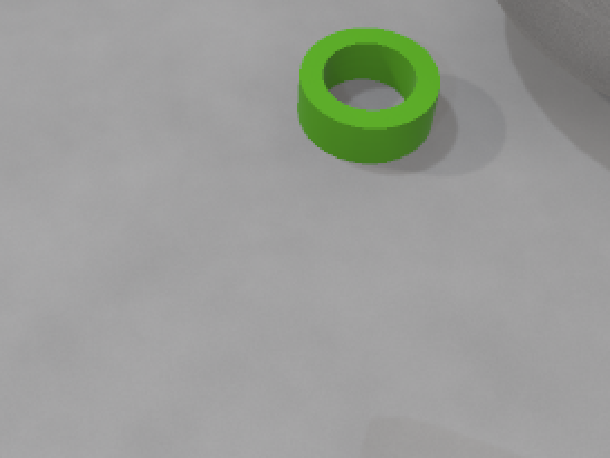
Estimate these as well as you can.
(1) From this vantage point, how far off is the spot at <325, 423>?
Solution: Approximately 30 centimeters.
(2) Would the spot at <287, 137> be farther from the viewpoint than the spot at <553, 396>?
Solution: yes
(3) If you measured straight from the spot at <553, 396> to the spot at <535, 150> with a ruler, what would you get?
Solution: My estimate is 9 centimeters.
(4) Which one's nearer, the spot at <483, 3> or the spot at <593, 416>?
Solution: It looks like the spot at <593, 416> is nearer.
